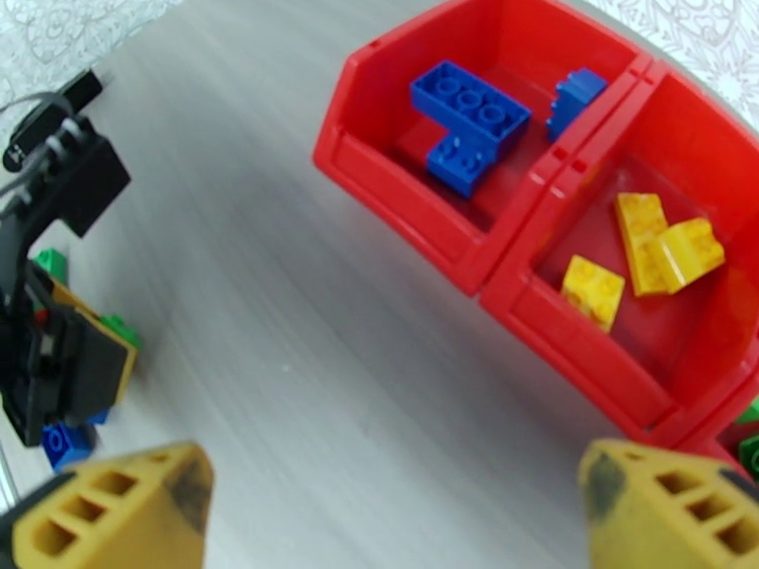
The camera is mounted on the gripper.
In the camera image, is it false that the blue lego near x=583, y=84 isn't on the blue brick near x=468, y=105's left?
no
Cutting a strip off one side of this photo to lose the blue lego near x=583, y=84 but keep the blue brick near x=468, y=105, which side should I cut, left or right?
right
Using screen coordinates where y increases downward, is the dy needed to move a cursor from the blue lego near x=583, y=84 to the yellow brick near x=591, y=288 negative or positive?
positive
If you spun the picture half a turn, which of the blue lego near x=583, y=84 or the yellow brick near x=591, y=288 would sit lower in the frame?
the blue lego
